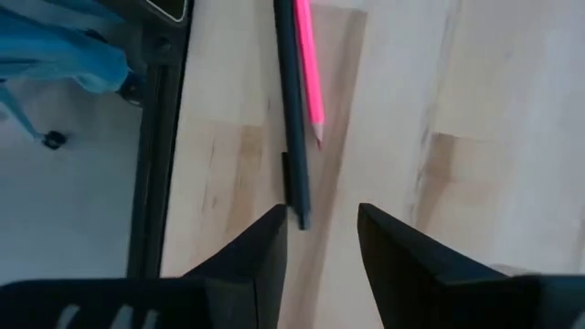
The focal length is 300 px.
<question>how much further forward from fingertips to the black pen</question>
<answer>About 53 millimeters</answer>
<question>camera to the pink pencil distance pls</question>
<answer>About 157 millimeters</answer>
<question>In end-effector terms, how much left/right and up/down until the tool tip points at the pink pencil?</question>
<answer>1 millimeter left; 31 millimeters up</answer>
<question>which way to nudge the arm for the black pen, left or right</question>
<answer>Left</answer>
